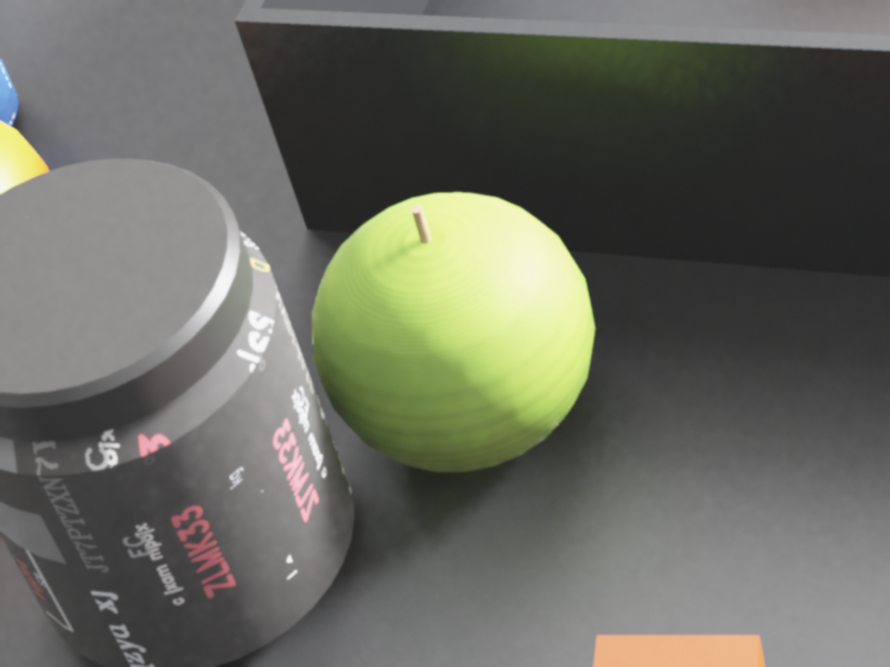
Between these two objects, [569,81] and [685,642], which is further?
[569,81]

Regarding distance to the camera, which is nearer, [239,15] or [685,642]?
[685,642]

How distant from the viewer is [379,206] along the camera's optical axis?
58.5cm

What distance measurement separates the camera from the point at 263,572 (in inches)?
19.07

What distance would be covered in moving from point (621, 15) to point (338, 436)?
0.168m

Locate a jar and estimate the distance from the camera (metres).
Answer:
(157, 421), 0.446 metres

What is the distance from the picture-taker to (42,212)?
0.473 meters

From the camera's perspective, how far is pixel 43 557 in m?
0.474

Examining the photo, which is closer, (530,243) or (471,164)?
(530,243)

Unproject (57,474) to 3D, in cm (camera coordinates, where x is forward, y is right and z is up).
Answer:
(44.6, -8.0, -2.9)

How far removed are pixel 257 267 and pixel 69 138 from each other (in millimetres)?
198

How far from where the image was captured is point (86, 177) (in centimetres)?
47.9

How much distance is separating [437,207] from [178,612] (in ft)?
0.366

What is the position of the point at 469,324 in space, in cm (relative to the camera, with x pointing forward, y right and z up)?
(48.6, 0.6, 0.2)

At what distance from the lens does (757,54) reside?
503mm

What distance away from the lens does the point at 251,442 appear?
46.2 centimetres

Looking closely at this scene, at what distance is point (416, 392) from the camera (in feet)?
1.606

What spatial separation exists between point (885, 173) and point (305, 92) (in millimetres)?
150
